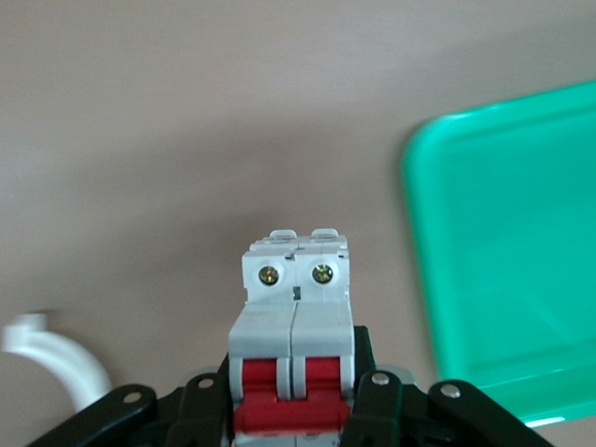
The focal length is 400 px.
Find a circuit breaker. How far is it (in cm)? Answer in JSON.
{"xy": [294, 339], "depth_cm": 11.3}
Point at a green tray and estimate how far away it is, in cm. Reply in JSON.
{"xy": [532, 263], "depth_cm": 31.6}
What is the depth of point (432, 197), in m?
0.30
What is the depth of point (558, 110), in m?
0.27
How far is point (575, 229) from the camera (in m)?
0.31
